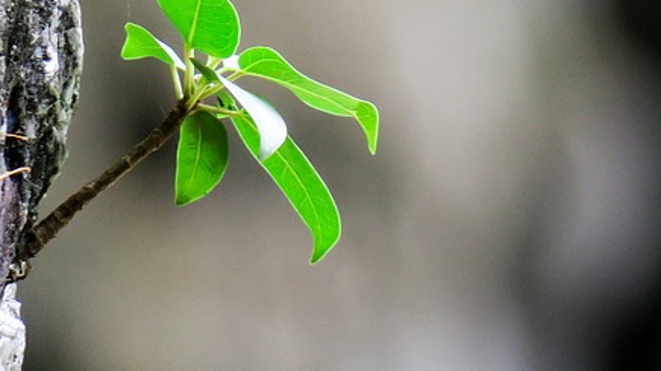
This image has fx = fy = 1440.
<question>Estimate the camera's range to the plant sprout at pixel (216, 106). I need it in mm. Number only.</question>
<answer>581</answer>
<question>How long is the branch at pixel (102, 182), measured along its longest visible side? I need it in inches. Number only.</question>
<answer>3.5</answer>
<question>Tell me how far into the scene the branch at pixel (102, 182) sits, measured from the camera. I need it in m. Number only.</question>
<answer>0.551</answer>
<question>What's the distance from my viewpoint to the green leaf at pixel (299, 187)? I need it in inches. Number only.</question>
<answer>23.0</answer>
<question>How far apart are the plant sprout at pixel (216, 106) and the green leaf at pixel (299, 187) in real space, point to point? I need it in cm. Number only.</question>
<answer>4.7</answer>
